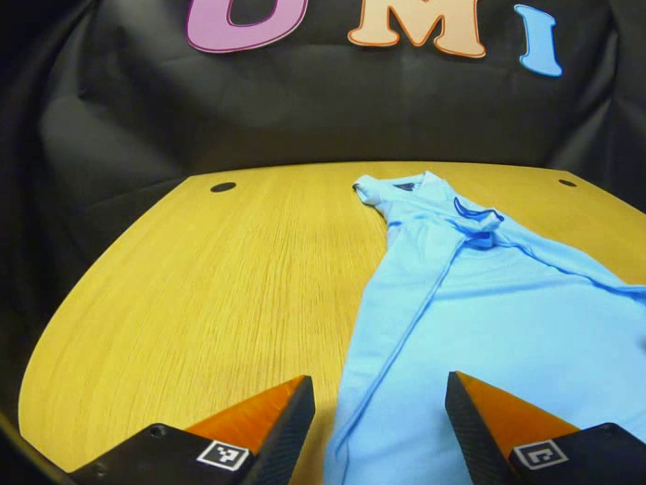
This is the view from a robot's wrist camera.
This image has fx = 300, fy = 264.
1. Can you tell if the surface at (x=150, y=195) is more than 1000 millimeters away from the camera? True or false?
false
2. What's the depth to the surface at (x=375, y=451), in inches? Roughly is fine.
5 inches
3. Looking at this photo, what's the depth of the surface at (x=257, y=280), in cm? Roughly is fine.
30 centimeters
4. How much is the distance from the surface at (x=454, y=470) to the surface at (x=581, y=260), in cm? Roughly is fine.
30 centimeters
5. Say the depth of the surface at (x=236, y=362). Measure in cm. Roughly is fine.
21 centimeters
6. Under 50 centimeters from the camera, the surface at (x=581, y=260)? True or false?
true
